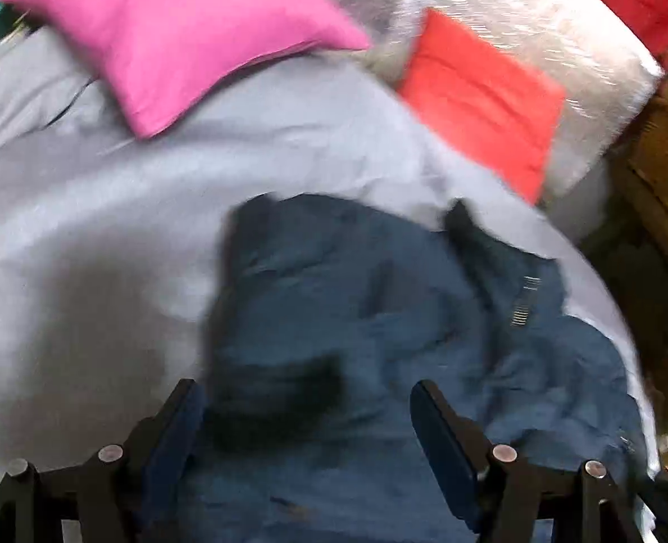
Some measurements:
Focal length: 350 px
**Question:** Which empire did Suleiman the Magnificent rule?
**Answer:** The Ottoman Empire.

**Question:** Measure how much further back the surface at (61, 399) is relative to the surface at (169, 467).
**Answer:** around 4.9 cm

**Question:** Calculate the distance from the navy quilted jacket seen at (360, 336) to the grey bedsheet seen at (22, 246).
**Answer:** around 22.2 cm

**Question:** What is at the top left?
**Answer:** It is a bright pink pillow.

**Question:** Is the gap between the camera and the red cushion seen at (484, 94) smaller than 100 cm? Reply YES or NO.
**Answer:** YES

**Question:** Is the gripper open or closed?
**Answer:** Open.

**Question:** Tell me how far into the scene the pink pillow seen at (179, 21) sits, measured from the camera.
**Answer:** around 21.3 cm

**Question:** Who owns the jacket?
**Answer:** Can't tell from the photo.

